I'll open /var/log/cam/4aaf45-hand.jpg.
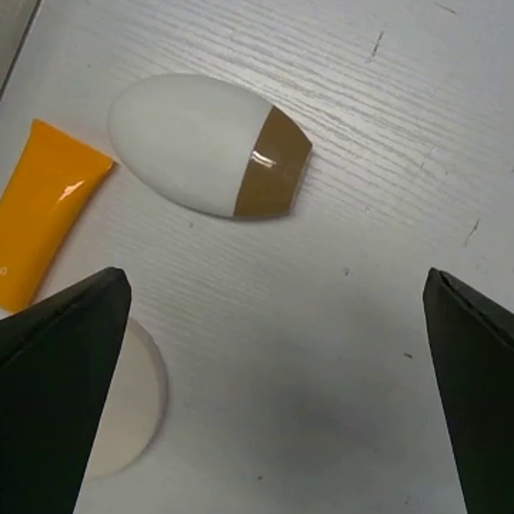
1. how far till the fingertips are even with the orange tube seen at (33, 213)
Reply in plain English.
3.6 in in the pointing direction.
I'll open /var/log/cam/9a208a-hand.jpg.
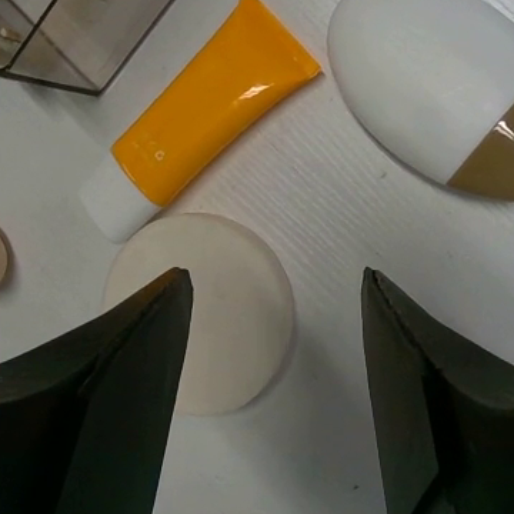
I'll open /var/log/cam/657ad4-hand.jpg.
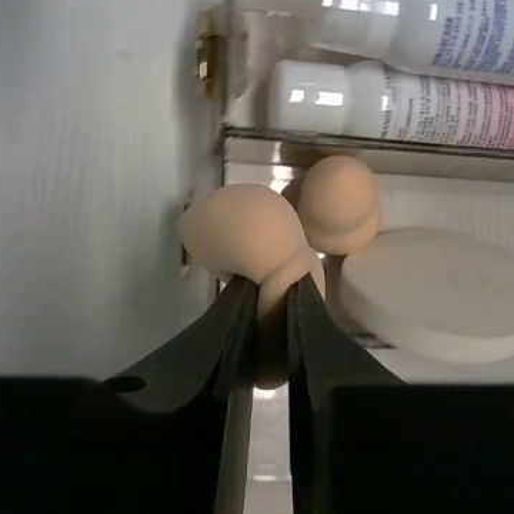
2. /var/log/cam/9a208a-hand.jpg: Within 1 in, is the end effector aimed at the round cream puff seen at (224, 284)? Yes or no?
No
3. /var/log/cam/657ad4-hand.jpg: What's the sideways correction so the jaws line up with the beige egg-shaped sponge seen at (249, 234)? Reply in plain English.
Estimate: 0.2 in to the left.
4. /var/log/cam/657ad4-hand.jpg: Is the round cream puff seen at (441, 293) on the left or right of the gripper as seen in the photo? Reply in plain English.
Looks like right.
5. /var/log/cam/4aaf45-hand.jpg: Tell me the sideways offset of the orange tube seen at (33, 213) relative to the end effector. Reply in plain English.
Maybe 4.9 in to the left.
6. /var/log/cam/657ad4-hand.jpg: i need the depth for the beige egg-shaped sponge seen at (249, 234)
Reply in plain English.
Estimated at 5.2 in.
